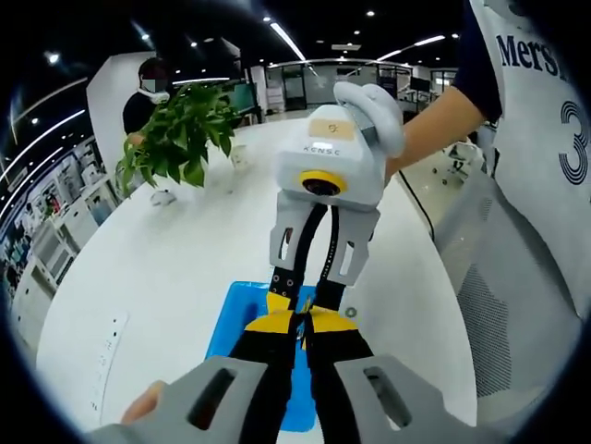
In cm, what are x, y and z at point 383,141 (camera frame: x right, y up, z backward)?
(5.0, 4.8, -10.1)

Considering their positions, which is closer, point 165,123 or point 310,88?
point 165,123

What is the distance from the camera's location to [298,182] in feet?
0.38

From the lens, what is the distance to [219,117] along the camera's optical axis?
1.398 feet

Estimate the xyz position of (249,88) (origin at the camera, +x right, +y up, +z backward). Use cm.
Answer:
(-42.9, 116.1, -135.7)

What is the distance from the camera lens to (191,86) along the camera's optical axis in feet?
1.20

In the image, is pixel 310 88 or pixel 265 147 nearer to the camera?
pixel 265 147

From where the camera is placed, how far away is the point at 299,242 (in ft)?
0.51

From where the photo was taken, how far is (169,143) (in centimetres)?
35.7

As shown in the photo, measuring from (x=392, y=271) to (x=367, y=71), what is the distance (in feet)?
21.65

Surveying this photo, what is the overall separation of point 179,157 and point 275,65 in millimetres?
6395

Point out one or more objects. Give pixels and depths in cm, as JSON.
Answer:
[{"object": "potted plant", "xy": [179, 138], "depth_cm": 34.4}]

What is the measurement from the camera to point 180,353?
0.644 feet

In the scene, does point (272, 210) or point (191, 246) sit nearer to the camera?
point (191, 246)

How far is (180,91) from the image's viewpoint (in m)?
0.36

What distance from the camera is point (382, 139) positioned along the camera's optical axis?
100 mm

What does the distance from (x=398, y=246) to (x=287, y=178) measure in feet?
0.94

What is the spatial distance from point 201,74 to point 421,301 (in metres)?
6.07
